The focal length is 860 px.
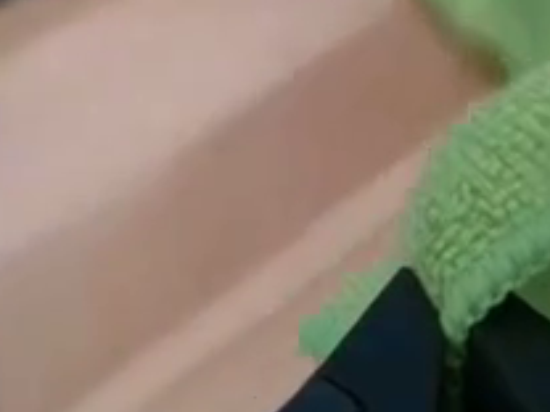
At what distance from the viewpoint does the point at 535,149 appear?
0.345 feet

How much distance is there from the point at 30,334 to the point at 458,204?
0.473ft

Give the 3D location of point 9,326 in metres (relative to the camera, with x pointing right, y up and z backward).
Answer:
(-0.065, -0.029, -0.219)

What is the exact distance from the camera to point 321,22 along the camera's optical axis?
0.891 ft

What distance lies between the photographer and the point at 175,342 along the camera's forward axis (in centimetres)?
21.1

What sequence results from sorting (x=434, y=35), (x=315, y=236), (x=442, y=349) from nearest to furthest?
(x=442, y=349) → (x=315, y=236) → (x=434, y=35)

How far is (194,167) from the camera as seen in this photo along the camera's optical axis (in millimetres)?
242

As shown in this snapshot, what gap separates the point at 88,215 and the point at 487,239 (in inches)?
6.20

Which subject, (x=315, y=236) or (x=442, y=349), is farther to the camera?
(x=315, y=236)

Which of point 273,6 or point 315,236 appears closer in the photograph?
point 315,236

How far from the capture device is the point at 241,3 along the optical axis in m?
0.280

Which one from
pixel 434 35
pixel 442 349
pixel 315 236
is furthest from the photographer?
pixel 434 35

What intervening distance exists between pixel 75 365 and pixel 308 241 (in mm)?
64

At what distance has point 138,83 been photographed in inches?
10.40

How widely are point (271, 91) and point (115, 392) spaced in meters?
0.100

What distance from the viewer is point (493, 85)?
9.77 inches

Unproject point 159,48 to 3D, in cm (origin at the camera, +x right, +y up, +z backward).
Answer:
(-3.6, 5.0, -27.2)

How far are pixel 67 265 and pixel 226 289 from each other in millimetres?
43

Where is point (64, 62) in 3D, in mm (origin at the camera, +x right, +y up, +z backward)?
(-65, 45, -273)

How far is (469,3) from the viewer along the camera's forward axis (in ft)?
0.855

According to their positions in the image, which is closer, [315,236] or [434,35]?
[315,236]

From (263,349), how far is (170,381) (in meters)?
0.023

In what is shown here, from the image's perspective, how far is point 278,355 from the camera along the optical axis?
0.206m
